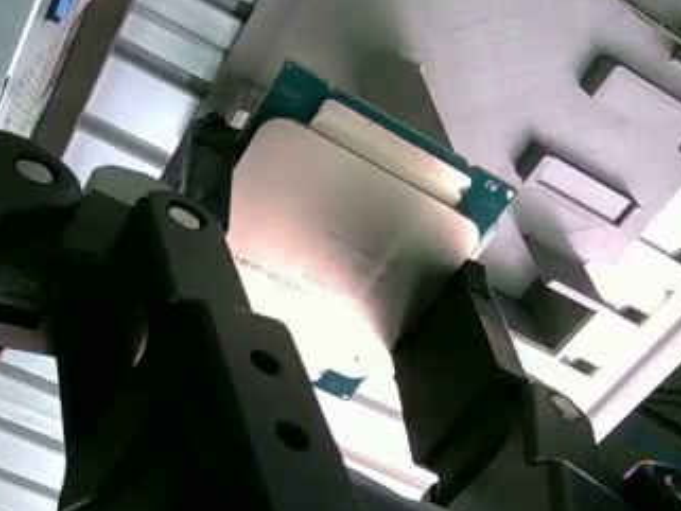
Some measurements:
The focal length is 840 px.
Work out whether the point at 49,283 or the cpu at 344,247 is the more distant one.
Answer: The cpu at 344,247
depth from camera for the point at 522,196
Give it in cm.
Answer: Roughly 41.4 cm
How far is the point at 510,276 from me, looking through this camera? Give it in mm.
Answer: Roughly 438 mm
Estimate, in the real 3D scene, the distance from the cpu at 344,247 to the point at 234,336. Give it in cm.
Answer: Roughly 6.4 cm
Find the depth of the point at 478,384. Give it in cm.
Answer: Roughly 13.4 cm
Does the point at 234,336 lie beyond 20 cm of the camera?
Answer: No
